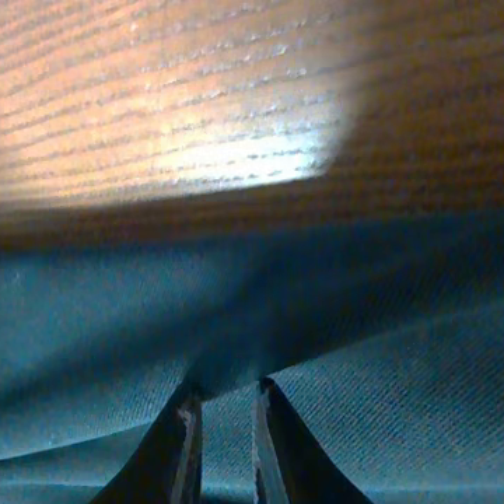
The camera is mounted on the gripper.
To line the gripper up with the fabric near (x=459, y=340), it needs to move 4.8 centimeters to the right.
